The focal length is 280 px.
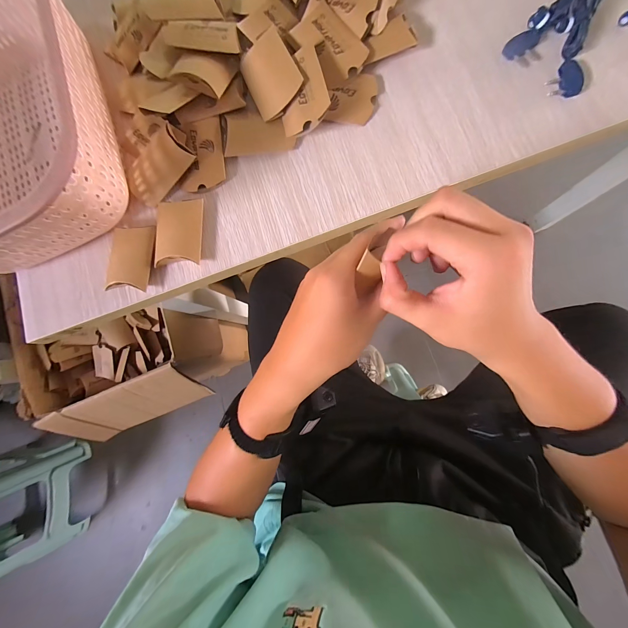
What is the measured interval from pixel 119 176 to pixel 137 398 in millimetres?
543

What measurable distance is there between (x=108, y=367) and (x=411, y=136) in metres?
0.816

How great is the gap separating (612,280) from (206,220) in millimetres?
1427

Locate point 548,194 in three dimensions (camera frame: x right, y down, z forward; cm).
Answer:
(68.3, -34.7, 80.7)

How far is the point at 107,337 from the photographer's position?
2.310ft

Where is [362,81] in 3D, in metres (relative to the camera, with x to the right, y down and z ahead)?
(0.053, -0.253, 0.303)

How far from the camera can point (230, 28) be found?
307mm

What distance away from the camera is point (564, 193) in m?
0.770

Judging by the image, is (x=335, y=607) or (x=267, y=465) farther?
(x=267, y=465)

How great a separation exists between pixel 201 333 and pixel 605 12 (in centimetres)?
80.7

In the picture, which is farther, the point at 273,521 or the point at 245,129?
the point at 273,521

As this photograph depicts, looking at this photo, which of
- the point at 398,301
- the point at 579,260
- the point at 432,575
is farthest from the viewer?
the point at 579,260

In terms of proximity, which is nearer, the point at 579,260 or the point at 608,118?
the point at 608,118

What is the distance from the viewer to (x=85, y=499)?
1.208 m

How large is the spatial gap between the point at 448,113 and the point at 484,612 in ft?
1.497

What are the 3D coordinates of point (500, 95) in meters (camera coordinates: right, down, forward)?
(0.198, -0.231, 0.294)

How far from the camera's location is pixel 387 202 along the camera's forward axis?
294 millimetres

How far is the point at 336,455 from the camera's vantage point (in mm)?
421

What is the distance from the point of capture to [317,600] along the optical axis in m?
0.236

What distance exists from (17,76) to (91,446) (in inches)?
56.68

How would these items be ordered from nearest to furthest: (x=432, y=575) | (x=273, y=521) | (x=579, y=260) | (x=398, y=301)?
(x=398, y=301), (x=432, y=575), (x=273, y=521), (x=579, y=260)

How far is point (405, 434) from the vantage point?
425 millimetres

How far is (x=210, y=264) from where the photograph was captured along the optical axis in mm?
315
